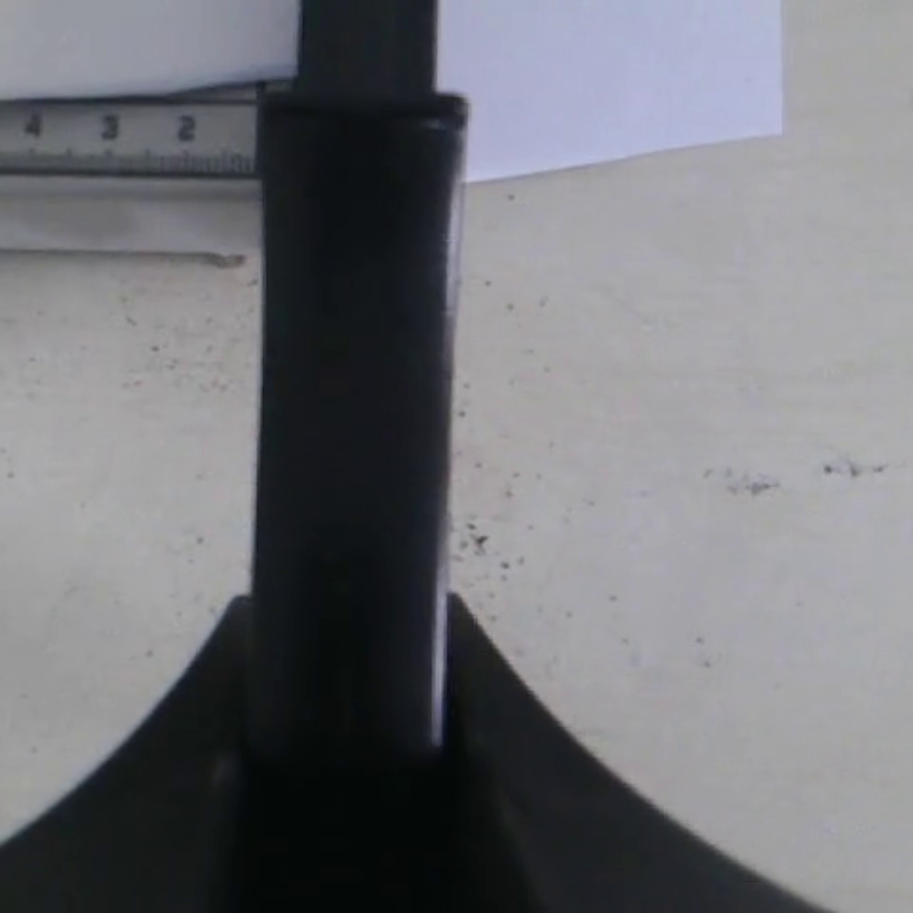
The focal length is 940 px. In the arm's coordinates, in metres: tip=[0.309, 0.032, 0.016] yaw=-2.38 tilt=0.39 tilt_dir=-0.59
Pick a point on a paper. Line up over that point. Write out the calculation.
Paper: at (567, 80)
Spot straight below the gripper: (342, 666)
Gap right in the picture: about 0.033 m
Gap up in the picture: about 0.088 m
Picture right, in the arm's axes = (cos(yaw), sin(yaw)) = (cos(-2.38), sin(-2.38)) = (-0.724, -0.690)
Picture up, in the arm's axes = (-sin(yaw), cos(yaw)) = (0.690, -0.724)
Move = gap right * picture right + gap up * picture up = 0.033 * (-0.724, -0.690) + 0.088 * (0.690, -0.724) = (0.037, -0.086) m
Target = tip + move = (0.309, 0.032) + (0.037, -0.086) = (0.346, -0.054) m
Distance to move = sqrt(0.037^2 + (-0.086)^2) = 0.094 m
Lined up before the move (within 0.02 m)? 0.094 >= 0.02, so no
